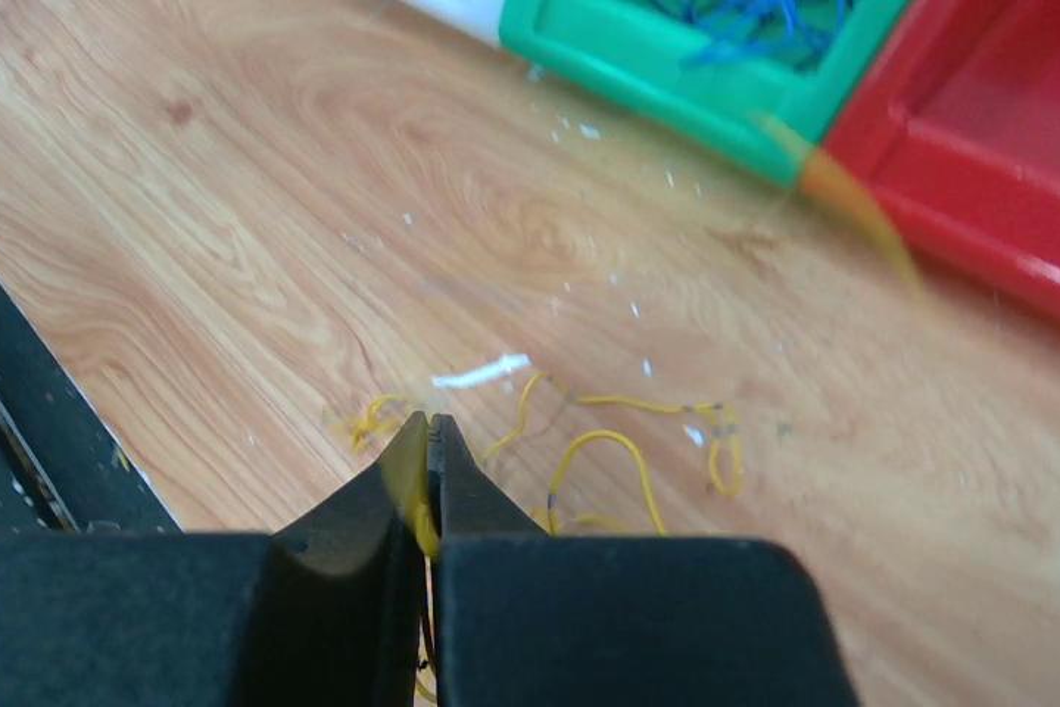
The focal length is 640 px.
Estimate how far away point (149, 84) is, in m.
0.32
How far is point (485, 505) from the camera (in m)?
0.09
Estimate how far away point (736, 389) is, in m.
0.20
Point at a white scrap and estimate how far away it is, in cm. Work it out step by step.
Position in the image: (513, 361)
Opposite edges: (435, 387), (528, 358)
Size in pixels = sqrt((528 - 435)^2 + (387 - 358)^2) = 97 px
Actual size: about 3.3 cm
Distance = focal length * actual size / size in pixels = 640 * 3.3 / 97 = 21.8 cm
